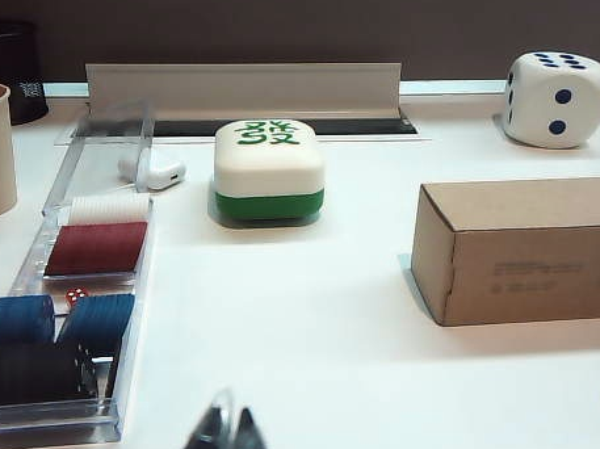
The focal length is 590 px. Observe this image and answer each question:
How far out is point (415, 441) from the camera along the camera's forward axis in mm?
297

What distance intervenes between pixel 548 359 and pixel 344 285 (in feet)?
0.424

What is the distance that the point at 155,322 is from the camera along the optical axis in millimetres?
368

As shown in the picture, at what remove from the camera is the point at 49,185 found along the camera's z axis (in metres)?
0.524

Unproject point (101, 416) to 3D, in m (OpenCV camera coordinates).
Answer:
(-0.093, 0.090, 0.284)

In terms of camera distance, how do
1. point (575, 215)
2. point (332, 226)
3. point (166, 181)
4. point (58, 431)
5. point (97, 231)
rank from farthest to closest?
point (166, 181) → point (332, 226) → point (97, 231) → point (575, 215) → point (58, 431)

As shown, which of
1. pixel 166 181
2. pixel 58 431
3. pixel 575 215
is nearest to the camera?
pixel 58 431

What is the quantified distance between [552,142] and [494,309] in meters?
0.311

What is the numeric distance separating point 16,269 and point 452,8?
55.5 centimetres

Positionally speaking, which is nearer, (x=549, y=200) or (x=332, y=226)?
(x=549, y=200)

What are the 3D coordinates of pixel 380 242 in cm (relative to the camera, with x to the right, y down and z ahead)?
(6.1, 1.3, 45.3)

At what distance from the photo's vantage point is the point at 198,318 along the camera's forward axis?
1.223 feet

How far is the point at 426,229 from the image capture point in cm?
38.5

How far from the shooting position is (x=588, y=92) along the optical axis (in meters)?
0.584

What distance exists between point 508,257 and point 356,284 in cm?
10.1

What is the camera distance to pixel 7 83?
2.052 ft

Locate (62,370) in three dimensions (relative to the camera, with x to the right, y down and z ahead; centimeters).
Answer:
(-11.0, 6.8, 27.9)

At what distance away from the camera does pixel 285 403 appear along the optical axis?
0.315 meters

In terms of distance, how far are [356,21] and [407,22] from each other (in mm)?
62

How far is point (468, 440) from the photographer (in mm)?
298

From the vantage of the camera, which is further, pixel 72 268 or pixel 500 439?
pixel 72 268

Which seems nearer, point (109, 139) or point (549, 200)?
point (549, 200)

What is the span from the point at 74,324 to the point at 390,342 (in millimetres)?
177
